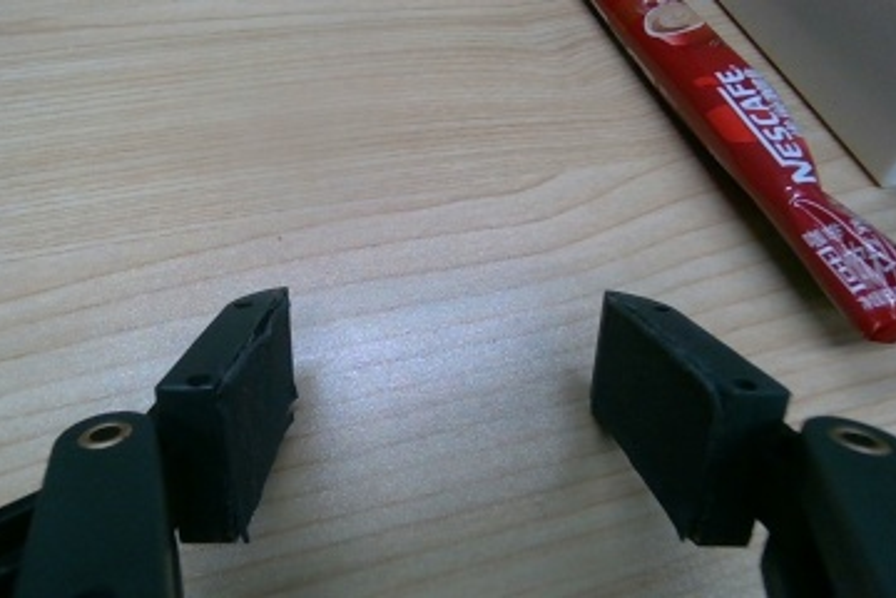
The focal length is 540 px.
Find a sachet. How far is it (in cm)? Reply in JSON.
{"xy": [795, 170], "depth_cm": 11.9}
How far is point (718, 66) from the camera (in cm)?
13.5
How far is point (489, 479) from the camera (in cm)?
10.0
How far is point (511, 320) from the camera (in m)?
0.12
